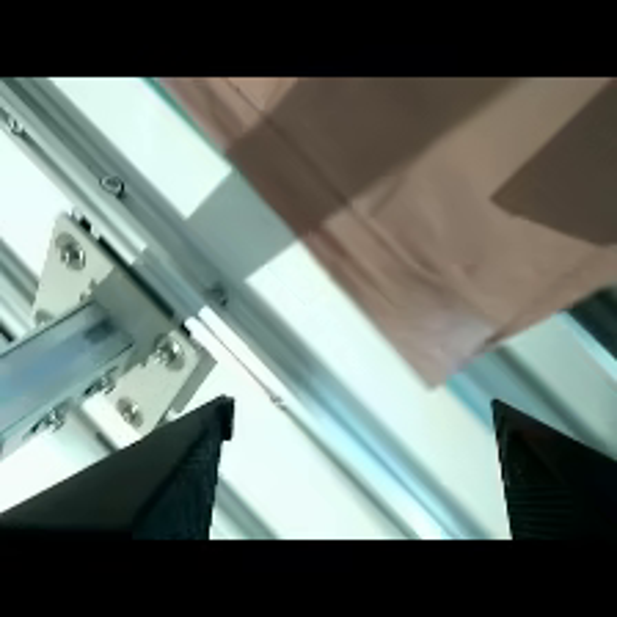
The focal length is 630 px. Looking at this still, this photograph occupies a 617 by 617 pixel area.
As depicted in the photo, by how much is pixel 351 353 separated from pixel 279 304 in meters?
0.033

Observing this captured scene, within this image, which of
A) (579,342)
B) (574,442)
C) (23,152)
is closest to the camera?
(574,442)

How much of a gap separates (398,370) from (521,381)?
0.143 feet

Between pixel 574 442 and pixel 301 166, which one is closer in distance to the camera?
pixel 574 442

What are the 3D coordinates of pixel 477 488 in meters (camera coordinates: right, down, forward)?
(0.081, 0.056, 0.244)

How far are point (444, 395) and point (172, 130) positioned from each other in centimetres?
13.7

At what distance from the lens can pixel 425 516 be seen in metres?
0.265

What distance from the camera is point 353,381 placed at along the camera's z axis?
24.8 cm

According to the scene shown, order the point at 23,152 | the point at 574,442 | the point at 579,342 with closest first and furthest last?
the point at 574,442, the point at 579,342, the point at 23,152

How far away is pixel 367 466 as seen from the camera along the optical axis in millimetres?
268

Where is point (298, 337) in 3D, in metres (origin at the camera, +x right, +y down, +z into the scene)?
(0.012, -0.002, 0.248)

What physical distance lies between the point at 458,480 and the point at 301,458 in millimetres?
72

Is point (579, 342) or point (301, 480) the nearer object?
point (579, 342)

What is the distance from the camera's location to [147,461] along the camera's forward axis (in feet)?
0.413

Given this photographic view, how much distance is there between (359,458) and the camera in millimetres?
268

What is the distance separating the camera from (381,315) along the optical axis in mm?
224

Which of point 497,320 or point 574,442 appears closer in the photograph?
point 574,442

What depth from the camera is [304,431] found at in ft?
0.909

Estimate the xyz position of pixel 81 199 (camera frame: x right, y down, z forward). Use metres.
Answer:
(-0.074, -0.057, 0.250)

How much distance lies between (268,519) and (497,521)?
120 millimetres

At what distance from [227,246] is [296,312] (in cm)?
3.6

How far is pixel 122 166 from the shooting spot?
24.3 cm

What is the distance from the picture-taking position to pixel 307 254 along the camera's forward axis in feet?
0.743
